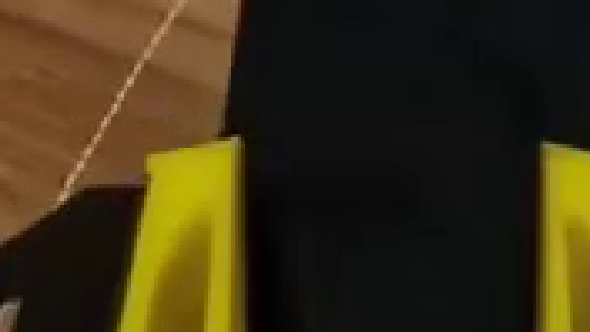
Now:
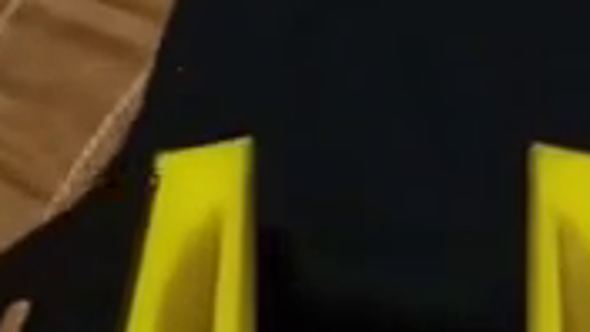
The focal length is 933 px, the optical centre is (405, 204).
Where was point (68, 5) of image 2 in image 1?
out of view
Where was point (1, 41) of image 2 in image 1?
out of view
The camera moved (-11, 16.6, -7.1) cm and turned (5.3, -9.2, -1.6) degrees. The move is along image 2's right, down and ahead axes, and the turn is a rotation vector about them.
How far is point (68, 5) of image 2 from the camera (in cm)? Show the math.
Same point in image 1: out of view, so can't triangulate
Estimated depth ≈ 34.9 cm
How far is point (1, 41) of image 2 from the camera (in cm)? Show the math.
Same point in image 1: out of view, so can't triangulate
Estimated depth ≈ 35.2 cm
